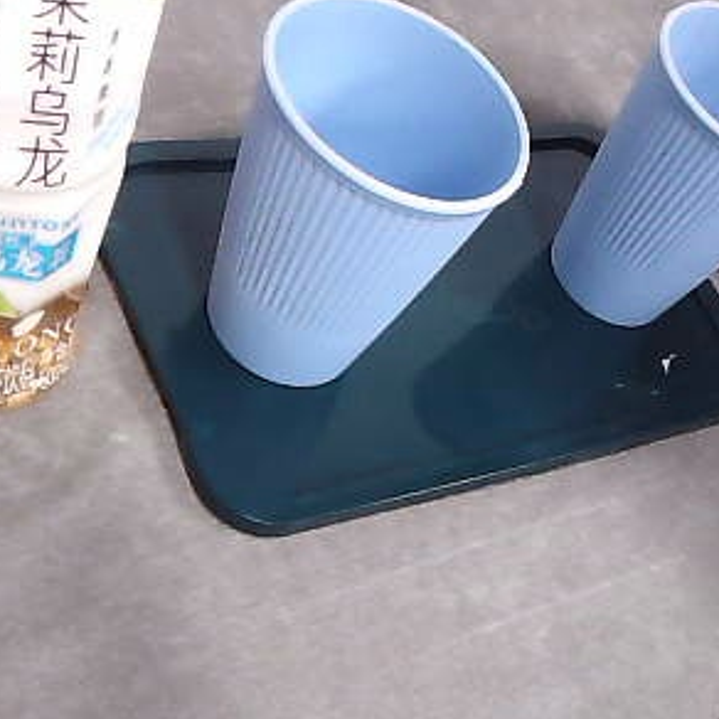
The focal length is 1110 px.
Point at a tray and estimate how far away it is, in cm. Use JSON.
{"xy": [498, 382], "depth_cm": 43.3}
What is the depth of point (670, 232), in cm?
42.3
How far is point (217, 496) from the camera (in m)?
0.355
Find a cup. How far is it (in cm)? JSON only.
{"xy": [387, 136], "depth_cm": 36.9}
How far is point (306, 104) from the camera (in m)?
0.351
